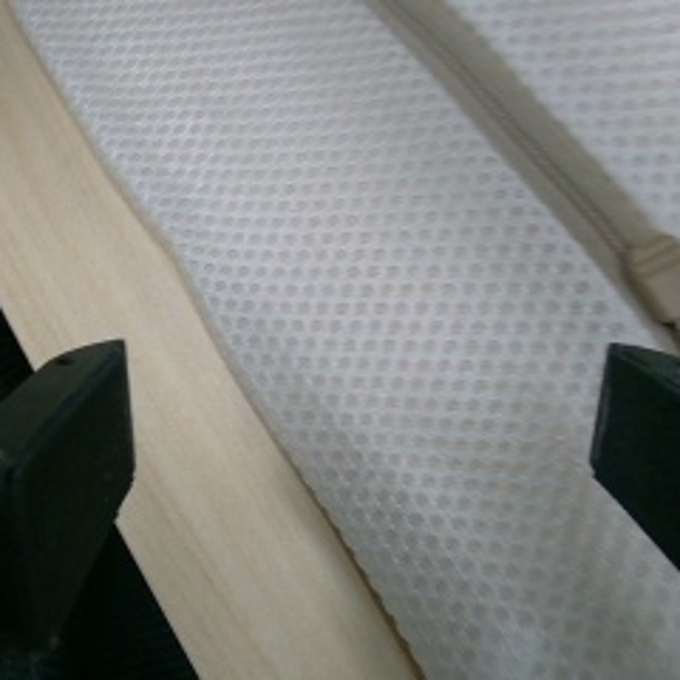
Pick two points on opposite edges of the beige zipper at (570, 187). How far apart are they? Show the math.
True span ≈ 1.3 cm
Endpoints: (550, 205), (597, 164)
Apparent span = √((597 − 550)² + (205 − 164)²) = 62 px
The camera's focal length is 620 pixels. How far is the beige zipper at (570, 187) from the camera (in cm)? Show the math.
Depth = focal length × true span ÷ apparent span = 620 × 1.3 ÷ 62 = 13.0 cm
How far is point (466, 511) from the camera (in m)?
0.126
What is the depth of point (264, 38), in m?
0.155
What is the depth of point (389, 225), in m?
0.139
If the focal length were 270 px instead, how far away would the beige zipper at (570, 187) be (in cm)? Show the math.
Depth = focal length × true span ÷ apparent span = 270 × 1.3 ÷ 62 = 5.7 cm
